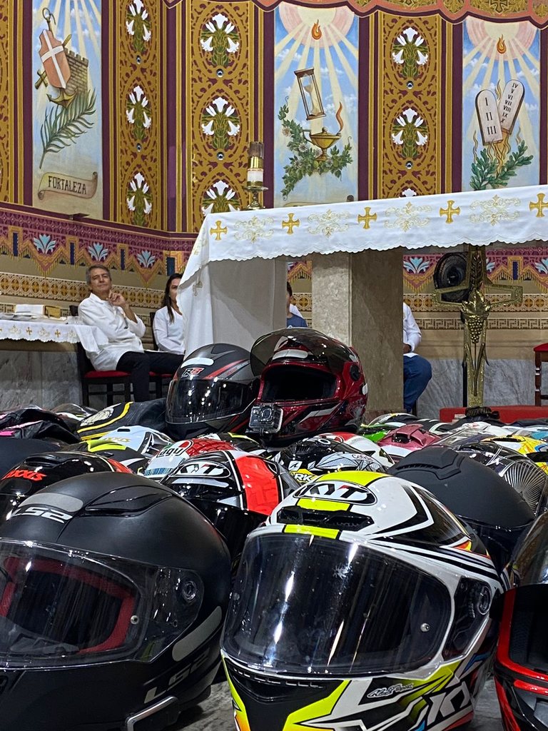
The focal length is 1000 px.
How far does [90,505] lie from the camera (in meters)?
2.15

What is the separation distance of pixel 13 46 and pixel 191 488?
766 cm

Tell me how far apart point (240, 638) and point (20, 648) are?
1.46ft

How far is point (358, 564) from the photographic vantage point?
74.9 inches

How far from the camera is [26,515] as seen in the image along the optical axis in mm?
2129

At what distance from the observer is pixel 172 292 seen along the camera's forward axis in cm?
1008

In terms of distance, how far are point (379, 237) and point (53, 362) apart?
4445 mm

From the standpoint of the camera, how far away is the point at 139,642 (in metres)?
2.08

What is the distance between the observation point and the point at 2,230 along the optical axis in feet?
29.8

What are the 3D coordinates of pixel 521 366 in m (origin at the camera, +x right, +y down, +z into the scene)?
(2.69, 0.01, 10.92)

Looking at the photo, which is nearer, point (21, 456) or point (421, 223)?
point (21, 456)

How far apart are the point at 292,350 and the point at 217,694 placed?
228cm

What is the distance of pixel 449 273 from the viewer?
21.1 ft

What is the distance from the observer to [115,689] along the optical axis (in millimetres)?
2074

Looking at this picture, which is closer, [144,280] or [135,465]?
[135,465]

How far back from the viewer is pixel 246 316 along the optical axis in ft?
22.6

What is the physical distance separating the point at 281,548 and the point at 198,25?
32.2ft

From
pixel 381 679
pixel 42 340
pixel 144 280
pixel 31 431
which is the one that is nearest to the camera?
pixel 381 679

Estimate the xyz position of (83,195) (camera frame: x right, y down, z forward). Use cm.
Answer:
(-187, -167, 987)

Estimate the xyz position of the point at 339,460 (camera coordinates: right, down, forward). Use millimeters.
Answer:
(195, 285, 2998)

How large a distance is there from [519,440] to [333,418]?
99cm

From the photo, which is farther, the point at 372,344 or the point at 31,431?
the point at 372,344

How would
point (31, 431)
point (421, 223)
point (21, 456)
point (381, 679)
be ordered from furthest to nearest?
1. point (421, 223)
2. point (31, 431)
3. point (21, 456)
4. point (381, 679)
